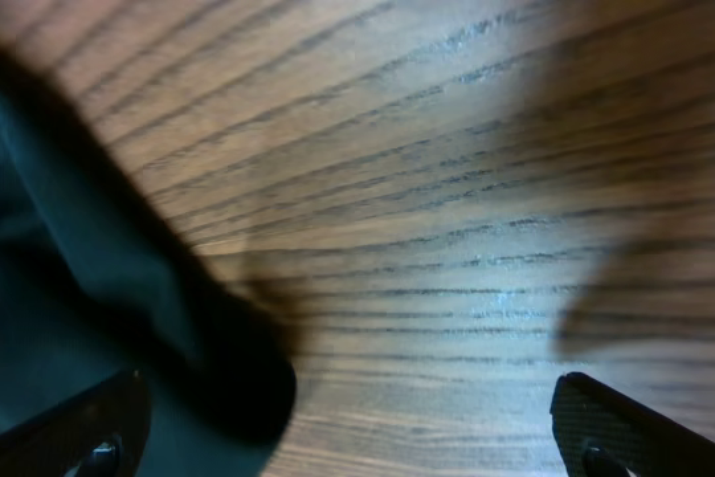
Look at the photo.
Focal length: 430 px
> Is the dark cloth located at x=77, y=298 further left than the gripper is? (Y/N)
Y.
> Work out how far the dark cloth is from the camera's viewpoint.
About 14.8 cm.
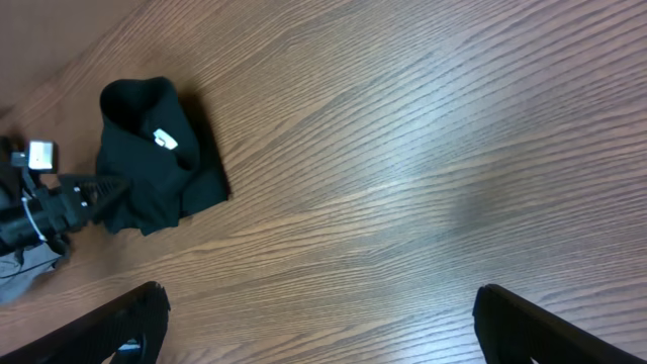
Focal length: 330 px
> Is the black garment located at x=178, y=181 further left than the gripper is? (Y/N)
Y.
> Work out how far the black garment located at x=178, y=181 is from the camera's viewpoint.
About 44.9 cm.
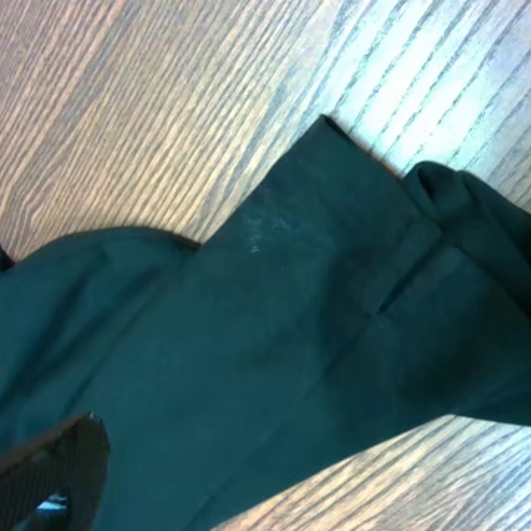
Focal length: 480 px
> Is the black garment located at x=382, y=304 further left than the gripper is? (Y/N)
N.
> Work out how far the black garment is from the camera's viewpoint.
About 21.5 cm.
